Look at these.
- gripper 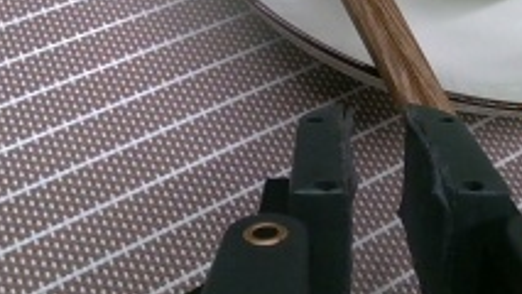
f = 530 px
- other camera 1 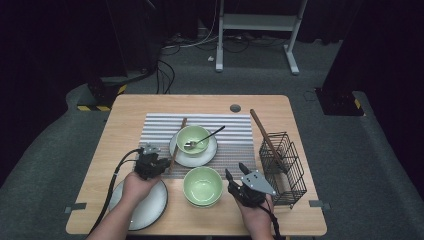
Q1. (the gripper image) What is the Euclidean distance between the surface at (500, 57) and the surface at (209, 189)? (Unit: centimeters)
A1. 9 cm.

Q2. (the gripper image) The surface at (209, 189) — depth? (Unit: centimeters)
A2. 14 cm.

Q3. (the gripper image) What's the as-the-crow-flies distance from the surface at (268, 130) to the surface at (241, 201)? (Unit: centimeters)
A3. 2 cm.

